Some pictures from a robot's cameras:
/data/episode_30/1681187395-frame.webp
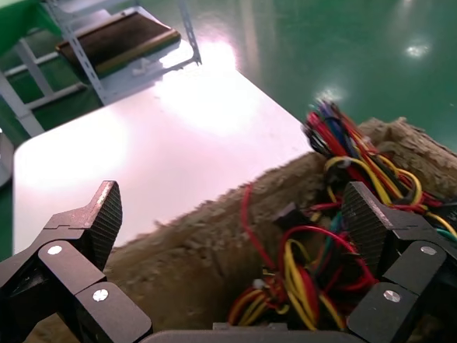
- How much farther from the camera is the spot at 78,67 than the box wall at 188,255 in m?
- By about 1.380 metres.
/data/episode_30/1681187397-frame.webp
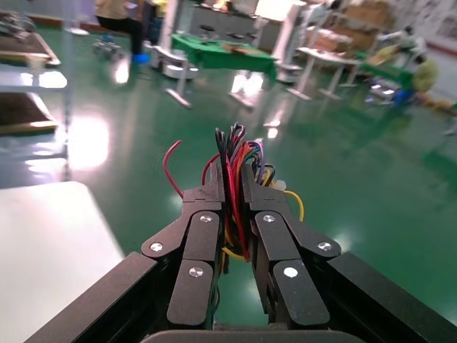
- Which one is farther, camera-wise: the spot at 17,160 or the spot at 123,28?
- That's the spot at 123,28.
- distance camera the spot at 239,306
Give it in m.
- It's roughly 1.653 metres from the lens.
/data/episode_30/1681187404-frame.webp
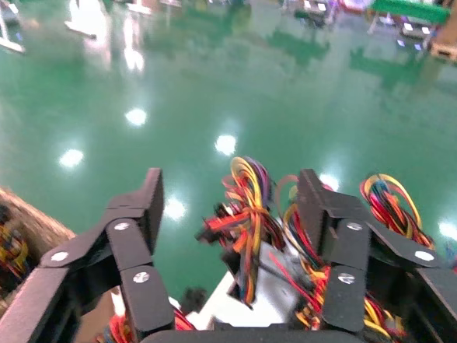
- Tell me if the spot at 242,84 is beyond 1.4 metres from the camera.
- yes
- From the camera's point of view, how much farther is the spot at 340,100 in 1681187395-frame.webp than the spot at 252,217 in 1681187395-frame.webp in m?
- 1.552 metres.
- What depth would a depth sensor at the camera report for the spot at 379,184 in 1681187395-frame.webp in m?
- The spot at 379,184 in 1681187395-frame.webp sits about 0.197 metres away.
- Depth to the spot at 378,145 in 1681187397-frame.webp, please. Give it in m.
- I'd estimate 4.151 metres.
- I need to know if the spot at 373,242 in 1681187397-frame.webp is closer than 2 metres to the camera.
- no
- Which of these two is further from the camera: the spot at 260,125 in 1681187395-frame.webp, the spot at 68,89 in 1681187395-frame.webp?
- Farther: the spot at 68,89 in 1681187395-frame.webp
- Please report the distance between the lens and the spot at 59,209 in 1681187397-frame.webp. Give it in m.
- About 0.951 metres from the camera.
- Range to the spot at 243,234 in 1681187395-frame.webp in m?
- Close to 0.221 metres.
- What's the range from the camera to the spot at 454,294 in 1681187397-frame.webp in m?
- Approximately 2.229 metres.
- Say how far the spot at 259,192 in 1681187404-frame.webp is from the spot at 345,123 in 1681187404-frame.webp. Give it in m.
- About 2.705 metres.
